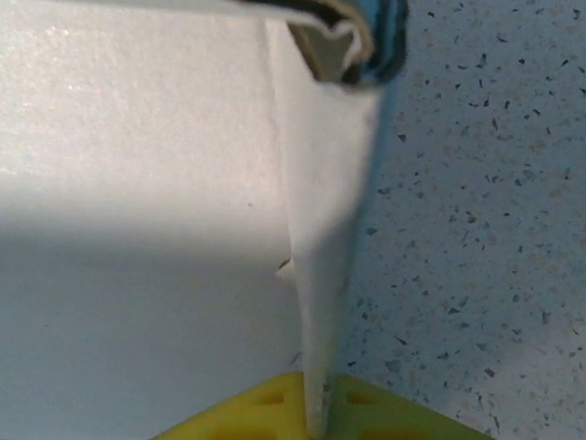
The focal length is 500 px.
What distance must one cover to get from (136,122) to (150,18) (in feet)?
0.077

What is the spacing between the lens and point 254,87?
0.105 m

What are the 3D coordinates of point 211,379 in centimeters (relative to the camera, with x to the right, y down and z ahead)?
(-2.1, 4.2, 13.2)

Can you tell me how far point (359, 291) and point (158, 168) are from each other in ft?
0.219

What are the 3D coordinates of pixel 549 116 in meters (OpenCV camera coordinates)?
(0.081, -0.033, 0.153)

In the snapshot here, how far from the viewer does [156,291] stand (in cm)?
12.9

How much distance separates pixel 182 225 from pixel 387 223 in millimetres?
61

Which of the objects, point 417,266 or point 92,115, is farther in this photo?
point 417,266

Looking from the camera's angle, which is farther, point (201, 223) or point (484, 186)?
point (484, 186)

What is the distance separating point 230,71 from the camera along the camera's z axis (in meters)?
0.103

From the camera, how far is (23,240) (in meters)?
0.127

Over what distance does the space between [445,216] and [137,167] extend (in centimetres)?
8.9

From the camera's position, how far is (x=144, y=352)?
0.132 metres

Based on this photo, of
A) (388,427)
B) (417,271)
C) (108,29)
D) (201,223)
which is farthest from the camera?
(417,271)

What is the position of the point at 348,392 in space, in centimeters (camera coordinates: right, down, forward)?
(0.9, 2.9, 8.3)

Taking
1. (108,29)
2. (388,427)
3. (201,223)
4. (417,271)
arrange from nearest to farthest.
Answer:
(388,427), (108,29), (201,223), (417,271)

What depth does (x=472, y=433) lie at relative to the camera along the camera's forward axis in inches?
2.66

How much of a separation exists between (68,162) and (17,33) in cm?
2.9

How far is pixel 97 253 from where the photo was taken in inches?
5.00

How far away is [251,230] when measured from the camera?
0.403ft

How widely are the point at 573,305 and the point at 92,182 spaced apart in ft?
0.447

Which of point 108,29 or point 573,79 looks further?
point 573,79

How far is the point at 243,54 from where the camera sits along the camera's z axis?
3.97 inches
